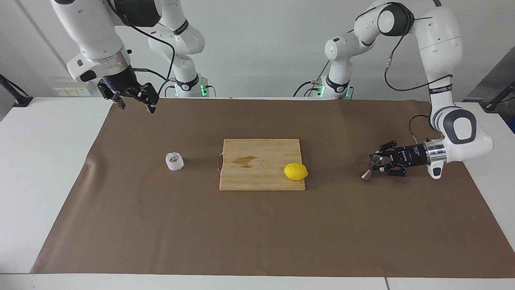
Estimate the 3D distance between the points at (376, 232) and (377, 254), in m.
0.074
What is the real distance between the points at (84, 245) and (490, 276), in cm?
133.2
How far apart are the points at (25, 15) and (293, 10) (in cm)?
161.3
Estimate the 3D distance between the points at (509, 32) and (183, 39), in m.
2.108
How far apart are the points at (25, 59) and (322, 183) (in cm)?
217.4
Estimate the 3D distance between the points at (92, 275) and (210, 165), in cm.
52.1
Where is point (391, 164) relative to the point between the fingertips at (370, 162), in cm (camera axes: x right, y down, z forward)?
5.0, 0.0, -5.2
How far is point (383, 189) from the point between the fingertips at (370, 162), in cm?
13.2
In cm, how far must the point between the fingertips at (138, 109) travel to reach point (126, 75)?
15.7
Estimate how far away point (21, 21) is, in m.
1.511
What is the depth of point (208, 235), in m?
0.854
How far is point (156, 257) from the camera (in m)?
0.808
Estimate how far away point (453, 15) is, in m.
0.731
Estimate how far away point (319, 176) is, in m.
0.995
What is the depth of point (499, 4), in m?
1.501
